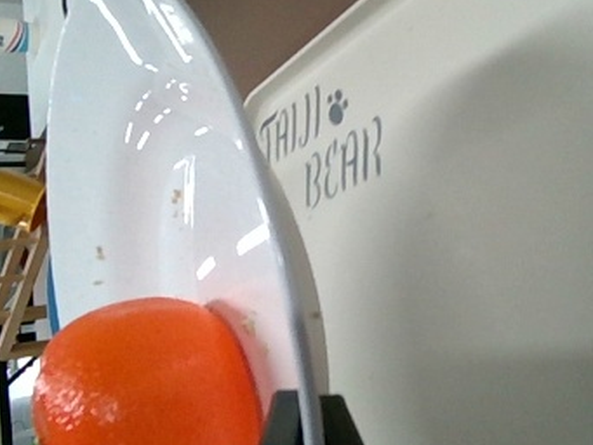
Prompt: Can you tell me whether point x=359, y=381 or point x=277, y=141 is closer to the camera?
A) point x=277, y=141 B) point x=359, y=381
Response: B

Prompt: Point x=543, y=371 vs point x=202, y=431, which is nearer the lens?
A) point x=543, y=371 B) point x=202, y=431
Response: B

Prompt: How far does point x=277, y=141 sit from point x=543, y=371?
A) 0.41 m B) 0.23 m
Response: B

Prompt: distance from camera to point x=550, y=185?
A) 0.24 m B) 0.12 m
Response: A

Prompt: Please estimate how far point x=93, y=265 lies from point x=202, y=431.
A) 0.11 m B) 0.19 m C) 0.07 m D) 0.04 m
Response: A

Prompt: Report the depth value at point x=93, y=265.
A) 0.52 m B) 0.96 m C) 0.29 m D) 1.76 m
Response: C

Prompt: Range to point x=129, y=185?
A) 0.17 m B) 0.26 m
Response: B

